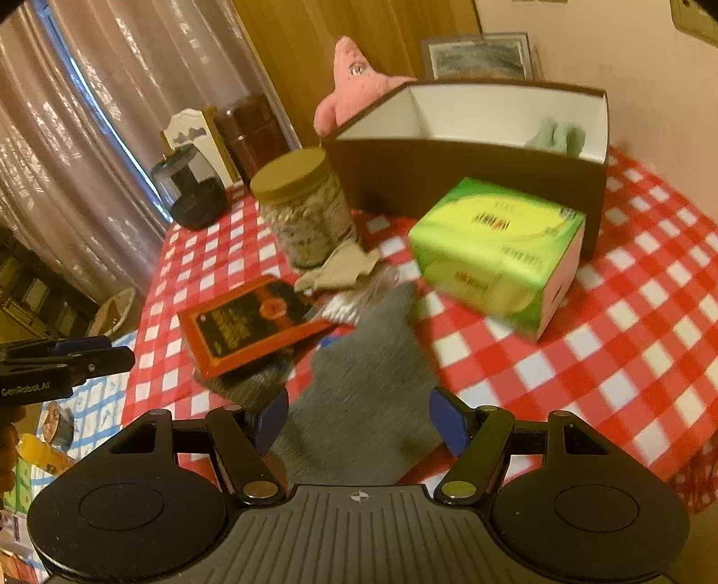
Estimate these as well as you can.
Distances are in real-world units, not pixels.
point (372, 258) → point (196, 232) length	456 mm
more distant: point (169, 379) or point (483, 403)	point (169, 379)
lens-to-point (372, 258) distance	352 mm
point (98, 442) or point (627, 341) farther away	point (98, 442)
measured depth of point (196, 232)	634 mm
